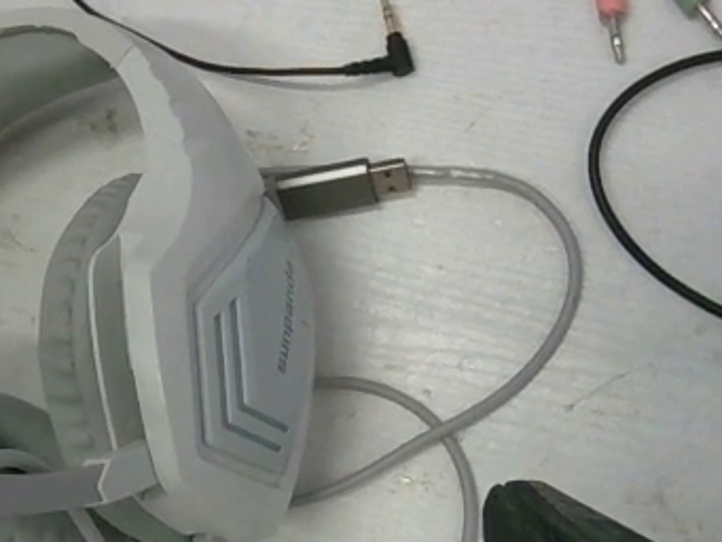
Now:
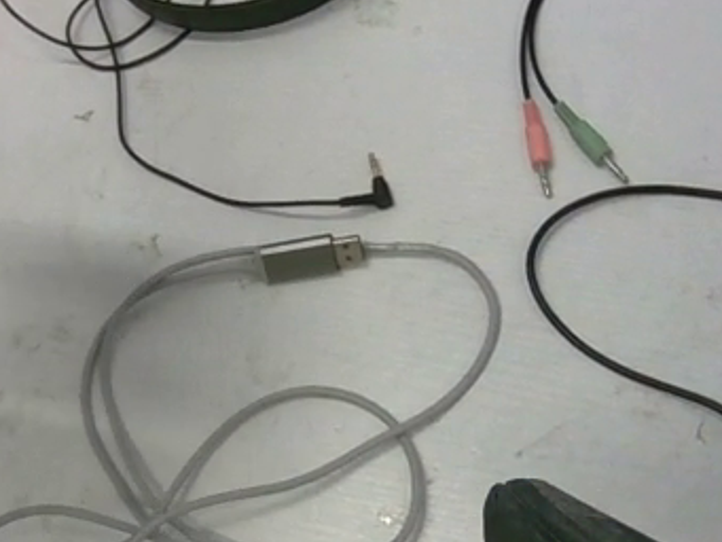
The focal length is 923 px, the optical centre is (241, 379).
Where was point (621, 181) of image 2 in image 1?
[720, 40]
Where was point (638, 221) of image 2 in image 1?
out of view
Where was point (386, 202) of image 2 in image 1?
[405, 67]
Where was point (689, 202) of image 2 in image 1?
out of view
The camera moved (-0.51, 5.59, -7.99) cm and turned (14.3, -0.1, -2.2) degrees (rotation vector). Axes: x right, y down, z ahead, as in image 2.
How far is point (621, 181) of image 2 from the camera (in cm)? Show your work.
Same point in image 1: (720, 40)
Lens distortion: small
Without the rotation = (720, 40) rotated by (-14.3, 0.1, 2.2) degrees = (704, 301)
Disparity in y = 301 − 181 = 120 px
Pixels from centre = 301 − 379 = -78 px
Depth = (focal length × move down − pixels from centre × move ahead) ÷ disparity = (923 × 5.59 − (-78) × (-7.99)) ÷ 120 = (5159.57 − 623.22) ÷ 120 = 4536.35 ÷ 120 = 37.8 cm
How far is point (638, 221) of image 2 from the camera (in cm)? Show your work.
Same point in image 1: out of view, so can't triangulate
Depth ≈ 37.4 cm
